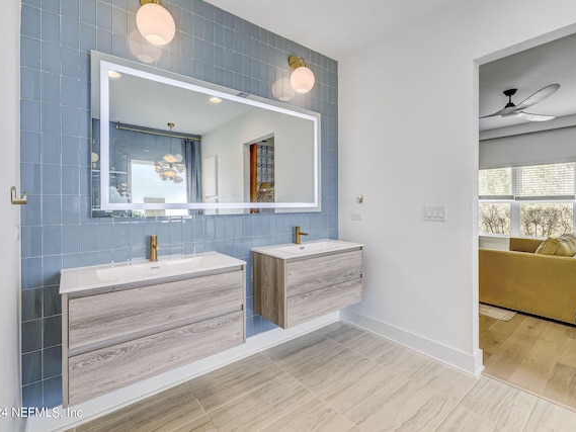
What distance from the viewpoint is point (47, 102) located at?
1.55 meters

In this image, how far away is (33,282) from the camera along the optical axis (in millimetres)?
1522

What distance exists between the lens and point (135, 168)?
1.80m

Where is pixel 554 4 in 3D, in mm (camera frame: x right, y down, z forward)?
(1502, -1193, 1630)

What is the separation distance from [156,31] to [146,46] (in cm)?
21

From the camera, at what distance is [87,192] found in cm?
167

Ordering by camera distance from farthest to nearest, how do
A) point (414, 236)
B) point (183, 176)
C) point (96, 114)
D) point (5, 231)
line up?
point (414, 236) > point (183, 176) > point (96, 114) > point (5, 231)

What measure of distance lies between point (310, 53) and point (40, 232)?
2433 millimetres

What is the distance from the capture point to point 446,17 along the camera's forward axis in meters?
2.08

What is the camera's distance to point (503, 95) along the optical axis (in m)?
3.69

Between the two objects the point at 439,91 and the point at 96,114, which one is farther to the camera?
the point at 439,91

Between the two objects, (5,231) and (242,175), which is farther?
(242,175)

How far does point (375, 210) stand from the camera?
2.61 meters

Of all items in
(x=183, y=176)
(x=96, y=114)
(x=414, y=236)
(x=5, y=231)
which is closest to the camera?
(x=5, y=231)

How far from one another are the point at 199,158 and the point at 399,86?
1692mm

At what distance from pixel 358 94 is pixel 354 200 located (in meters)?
0.98

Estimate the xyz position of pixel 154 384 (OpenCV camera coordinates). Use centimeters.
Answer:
(-83, 105, 186)

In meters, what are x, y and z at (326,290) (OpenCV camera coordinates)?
(0.30, 0.57, 2.25)

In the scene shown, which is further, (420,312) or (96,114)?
(420,312)

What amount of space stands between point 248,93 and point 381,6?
1.13m

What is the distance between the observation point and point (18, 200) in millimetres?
1069

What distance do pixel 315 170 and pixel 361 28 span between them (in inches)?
47.3

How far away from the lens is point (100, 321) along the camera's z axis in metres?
1.35
